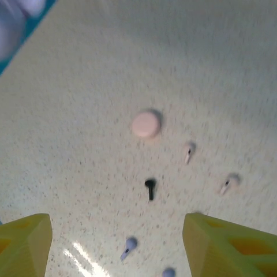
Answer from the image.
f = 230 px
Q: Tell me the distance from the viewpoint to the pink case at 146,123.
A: 14.9 inches
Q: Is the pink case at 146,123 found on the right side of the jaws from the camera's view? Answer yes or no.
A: Yes
